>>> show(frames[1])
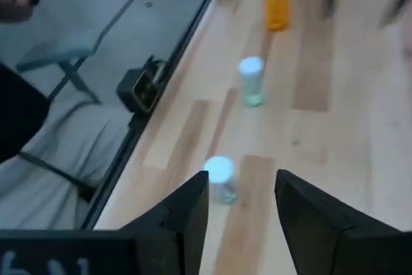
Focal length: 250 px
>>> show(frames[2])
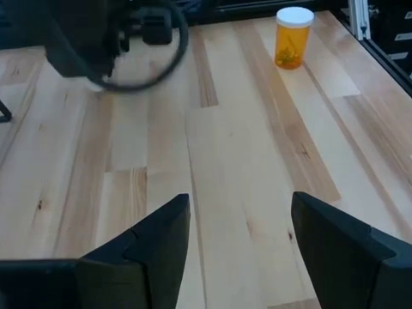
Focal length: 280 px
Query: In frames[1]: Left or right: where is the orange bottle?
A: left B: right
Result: B
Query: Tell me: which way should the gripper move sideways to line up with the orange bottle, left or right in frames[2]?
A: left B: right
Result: B
